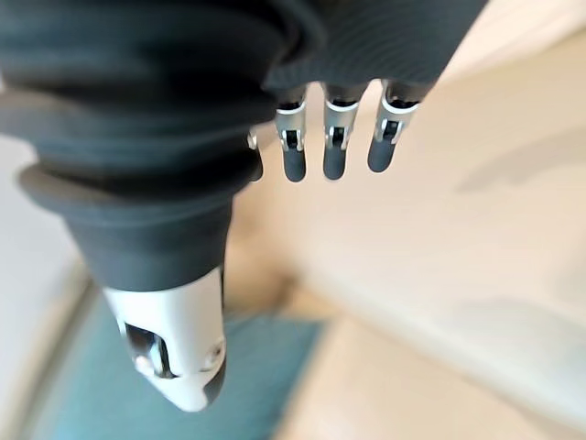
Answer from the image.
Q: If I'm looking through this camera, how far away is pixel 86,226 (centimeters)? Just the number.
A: 6.2
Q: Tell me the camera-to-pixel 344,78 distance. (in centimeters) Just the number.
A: 7.8
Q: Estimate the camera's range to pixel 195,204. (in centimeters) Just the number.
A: 6.1
